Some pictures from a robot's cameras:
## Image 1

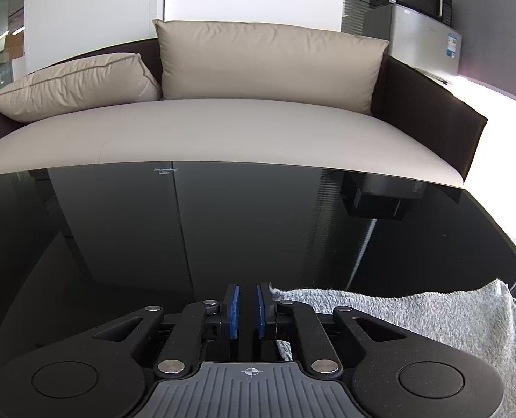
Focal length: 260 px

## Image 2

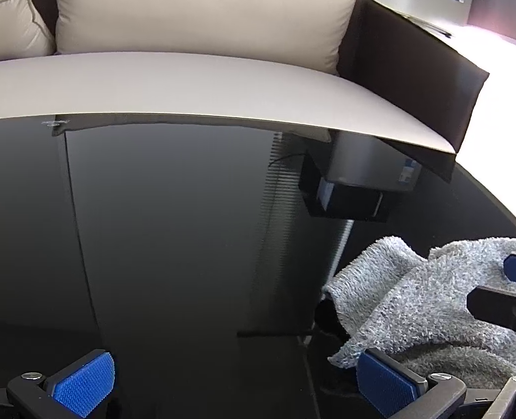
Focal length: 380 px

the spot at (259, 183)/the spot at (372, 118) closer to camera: the spot at (259, 183)
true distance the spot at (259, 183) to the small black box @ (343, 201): 78 millimetres
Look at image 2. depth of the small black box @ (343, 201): 339 millimetres
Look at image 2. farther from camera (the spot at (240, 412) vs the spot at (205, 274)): the spot at (205, 274)
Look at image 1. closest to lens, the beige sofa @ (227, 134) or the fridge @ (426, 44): the beige sofa
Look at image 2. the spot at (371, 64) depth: 1154 millimetres
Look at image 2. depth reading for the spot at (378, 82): 1120 millimetres
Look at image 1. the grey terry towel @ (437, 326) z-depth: 164 millimetres
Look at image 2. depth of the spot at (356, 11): 1174 millimetres
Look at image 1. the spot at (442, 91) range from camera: 673 millimetres
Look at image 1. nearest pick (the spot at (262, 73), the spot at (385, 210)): the spot at (385, 210)
